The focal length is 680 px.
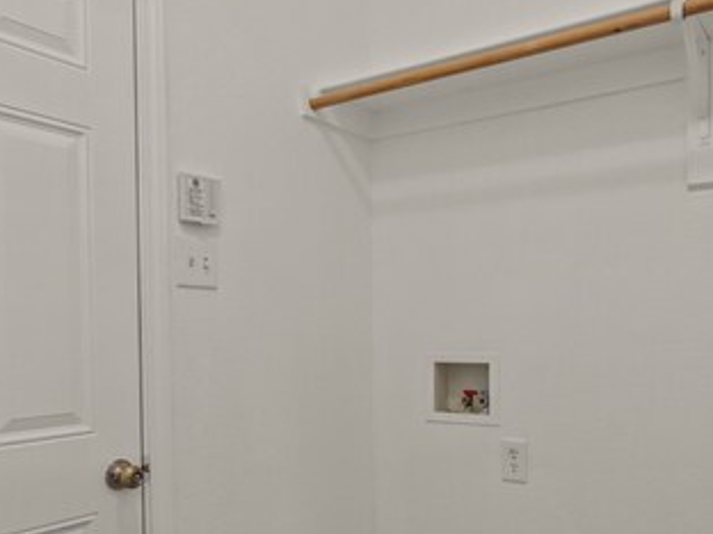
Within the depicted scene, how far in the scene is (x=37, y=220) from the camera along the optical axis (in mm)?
1304

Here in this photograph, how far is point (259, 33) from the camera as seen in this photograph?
5.97 feet

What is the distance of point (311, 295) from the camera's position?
1.90m

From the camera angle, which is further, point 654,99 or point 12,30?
point 654,99

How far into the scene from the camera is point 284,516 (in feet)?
5.71

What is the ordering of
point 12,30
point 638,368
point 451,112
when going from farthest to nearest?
1. point 451,112
2. point 638,368
3. point 12,30

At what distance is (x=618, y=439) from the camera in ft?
5.34

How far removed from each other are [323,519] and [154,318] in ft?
2.62

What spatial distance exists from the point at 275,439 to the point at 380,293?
1.96 feet

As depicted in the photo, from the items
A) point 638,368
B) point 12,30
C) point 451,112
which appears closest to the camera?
point 12,30

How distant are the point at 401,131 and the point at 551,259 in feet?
2.05

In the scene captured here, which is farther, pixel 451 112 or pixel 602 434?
pixel 451 112

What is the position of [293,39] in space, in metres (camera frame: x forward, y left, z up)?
(1.93, 0.16, 0.60)

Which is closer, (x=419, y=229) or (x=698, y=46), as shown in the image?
(x=698, y=46)

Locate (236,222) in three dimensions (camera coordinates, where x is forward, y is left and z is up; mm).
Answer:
(1697, 286, 100)

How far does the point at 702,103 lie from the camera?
1.55 meters

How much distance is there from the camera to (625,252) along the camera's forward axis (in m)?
1.67

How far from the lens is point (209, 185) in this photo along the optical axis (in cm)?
162

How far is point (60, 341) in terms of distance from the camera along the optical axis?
4.31 ft

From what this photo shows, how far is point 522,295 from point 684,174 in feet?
1.64

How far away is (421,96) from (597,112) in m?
0.50

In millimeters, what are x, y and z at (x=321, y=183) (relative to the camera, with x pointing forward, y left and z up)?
(1972, 93, 226)

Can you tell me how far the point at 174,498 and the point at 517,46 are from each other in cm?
128
